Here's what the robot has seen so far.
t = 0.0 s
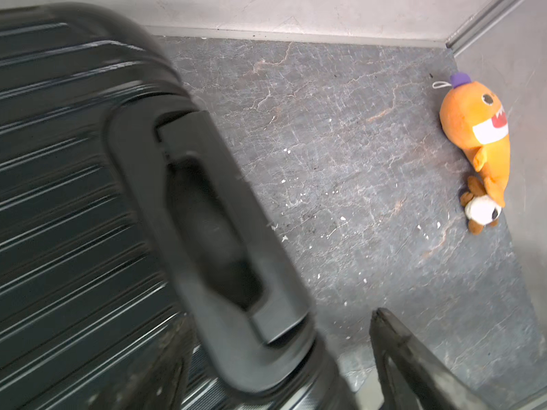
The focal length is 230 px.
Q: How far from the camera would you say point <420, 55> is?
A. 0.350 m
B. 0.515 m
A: B. 0.515 m
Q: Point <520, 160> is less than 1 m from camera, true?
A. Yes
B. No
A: A. Yes
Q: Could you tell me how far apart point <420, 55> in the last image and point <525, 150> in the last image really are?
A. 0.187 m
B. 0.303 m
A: B. 0.303 m
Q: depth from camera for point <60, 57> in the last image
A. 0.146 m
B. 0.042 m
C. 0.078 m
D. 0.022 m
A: A. 0.146 m
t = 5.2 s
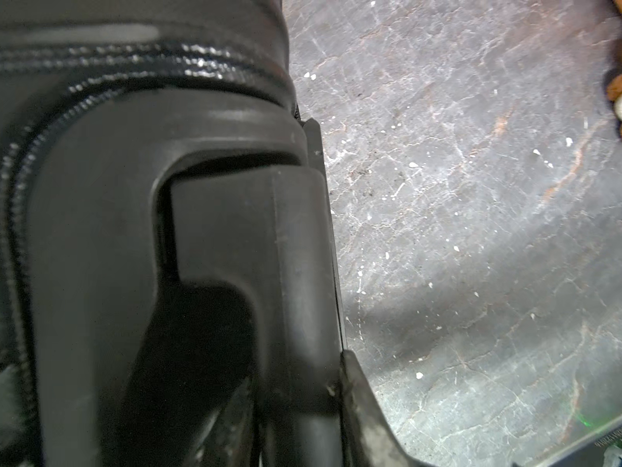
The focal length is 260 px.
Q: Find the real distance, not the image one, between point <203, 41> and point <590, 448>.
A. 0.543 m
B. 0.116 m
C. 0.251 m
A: A. 0.543 m
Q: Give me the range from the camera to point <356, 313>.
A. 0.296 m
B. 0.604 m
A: A. 0.296 m
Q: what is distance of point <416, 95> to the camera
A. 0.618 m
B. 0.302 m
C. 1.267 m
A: B. 0.302 m
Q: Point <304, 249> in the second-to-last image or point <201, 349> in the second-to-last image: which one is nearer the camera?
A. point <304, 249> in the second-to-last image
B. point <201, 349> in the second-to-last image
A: B. point <201, 349> in the second-to-last image
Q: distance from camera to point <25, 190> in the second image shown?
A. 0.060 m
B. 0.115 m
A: A. 0.060 m
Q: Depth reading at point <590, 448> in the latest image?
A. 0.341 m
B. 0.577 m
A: A. 0.341 m
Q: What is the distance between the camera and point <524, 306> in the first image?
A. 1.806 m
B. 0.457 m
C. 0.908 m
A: B. 0.457 m
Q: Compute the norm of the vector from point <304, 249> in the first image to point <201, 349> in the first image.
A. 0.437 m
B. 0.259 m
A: B. 0.259 m
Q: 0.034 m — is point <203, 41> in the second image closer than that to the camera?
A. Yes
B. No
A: B. No
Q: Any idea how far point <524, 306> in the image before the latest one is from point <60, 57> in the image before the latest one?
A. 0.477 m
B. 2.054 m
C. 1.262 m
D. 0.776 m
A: D. 0.776 m
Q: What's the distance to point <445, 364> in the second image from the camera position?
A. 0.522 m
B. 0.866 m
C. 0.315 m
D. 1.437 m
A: C. 0.315 m
